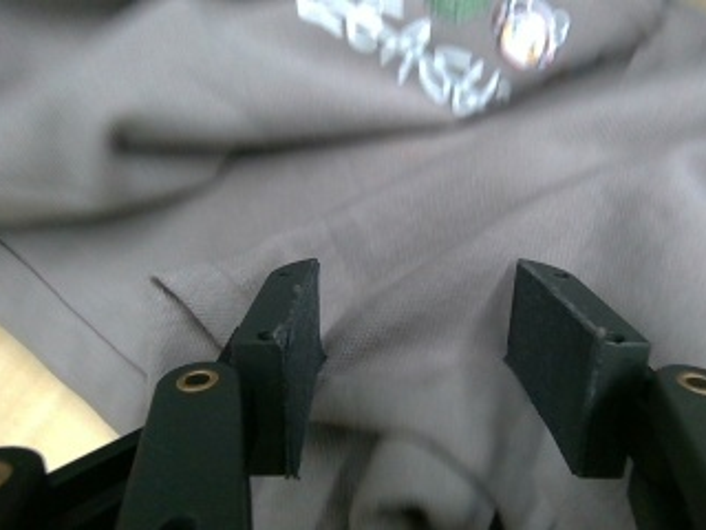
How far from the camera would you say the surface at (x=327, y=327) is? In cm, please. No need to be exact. Close to 10 cm.
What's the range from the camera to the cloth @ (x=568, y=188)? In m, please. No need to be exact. It's roughly 0.11 m from the lens.
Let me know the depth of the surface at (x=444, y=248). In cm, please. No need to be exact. Looks like 11 cm.
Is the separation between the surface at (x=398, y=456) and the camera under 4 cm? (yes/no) No.
